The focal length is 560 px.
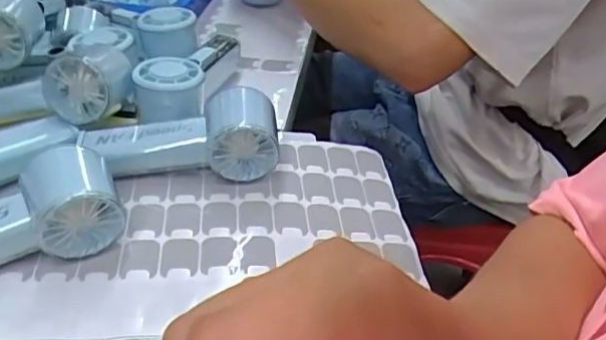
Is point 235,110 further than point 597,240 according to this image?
Yes

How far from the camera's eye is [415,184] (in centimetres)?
75.6

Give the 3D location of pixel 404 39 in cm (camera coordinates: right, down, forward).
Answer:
(8.5, -10.9, 47.0)

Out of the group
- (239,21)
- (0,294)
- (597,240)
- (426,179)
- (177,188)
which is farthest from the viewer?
(426,179)

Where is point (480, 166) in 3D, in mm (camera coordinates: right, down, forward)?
(228, -4, 722)

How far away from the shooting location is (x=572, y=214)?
334 mm

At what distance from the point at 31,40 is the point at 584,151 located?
669 mm

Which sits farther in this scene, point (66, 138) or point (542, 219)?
point (66, 138)

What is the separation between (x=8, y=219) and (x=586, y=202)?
1.145 feet

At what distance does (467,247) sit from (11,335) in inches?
25.90

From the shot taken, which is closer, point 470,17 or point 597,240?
point 597,240

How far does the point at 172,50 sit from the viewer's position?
545 mm

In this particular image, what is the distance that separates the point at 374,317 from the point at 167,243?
0.909 feet

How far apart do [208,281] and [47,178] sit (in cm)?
12.2

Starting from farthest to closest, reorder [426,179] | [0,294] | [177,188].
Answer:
[426,179], [177,188], [0,294]

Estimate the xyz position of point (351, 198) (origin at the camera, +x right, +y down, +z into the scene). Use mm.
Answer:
(39, 22, 448)

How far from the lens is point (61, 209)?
34.3 cm

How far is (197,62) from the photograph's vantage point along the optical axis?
49.1 cm

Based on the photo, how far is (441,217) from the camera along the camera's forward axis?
0.794 meters

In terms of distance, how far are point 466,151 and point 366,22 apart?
1.032 ft

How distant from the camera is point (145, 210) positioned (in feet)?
1.363

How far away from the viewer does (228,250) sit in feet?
1.278

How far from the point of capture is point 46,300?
0.343m
